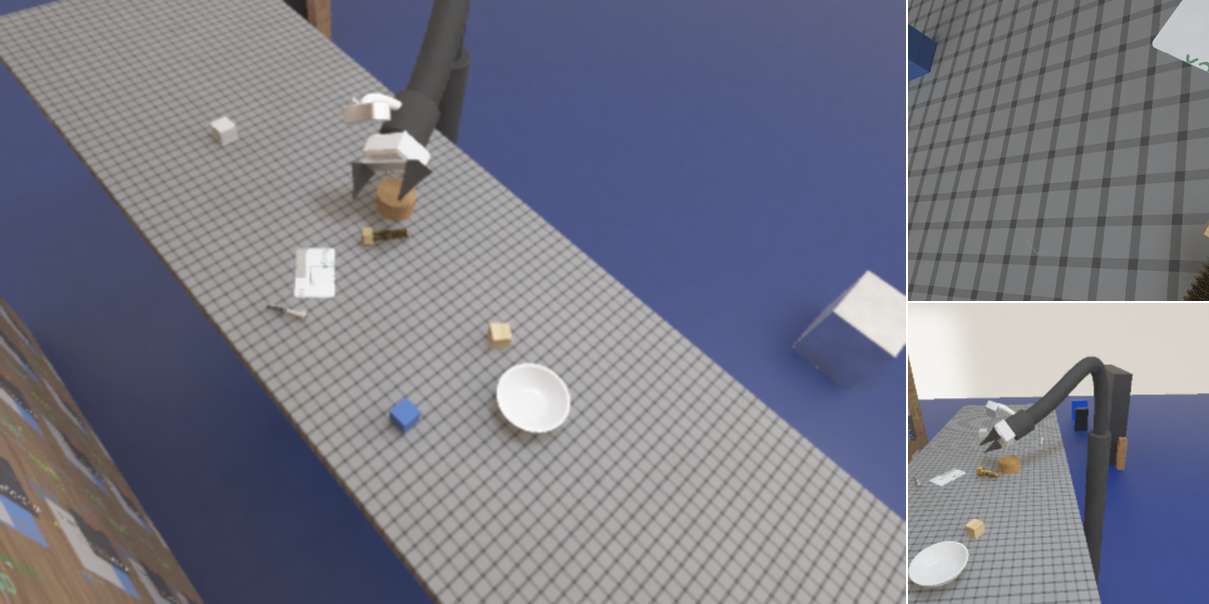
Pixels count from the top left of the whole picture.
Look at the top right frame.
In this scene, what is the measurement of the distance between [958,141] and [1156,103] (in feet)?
0.458

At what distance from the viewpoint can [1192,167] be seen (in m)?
0.188

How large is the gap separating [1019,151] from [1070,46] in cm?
6.6

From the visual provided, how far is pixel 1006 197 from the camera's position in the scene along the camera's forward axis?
25.2 cm

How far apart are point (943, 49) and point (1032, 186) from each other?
0.166m

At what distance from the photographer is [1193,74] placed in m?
0.205

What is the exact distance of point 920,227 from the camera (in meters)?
0.290

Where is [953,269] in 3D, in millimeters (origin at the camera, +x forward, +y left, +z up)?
(257, 57, -65)

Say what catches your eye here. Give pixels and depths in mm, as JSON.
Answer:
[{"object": "block", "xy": [908, 53], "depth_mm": 344}]

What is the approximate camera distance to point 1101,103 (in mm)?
234

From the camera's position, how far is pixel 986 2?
1.125 feet

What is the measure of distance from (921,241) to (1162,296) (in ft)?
0.532

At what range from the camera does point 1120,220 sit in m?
0.201

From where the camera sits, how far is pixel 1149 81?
8.65 inches

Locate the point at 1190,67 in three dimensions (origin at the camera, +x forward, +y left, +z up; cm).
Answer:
(20.8, -5.9, 3.7)
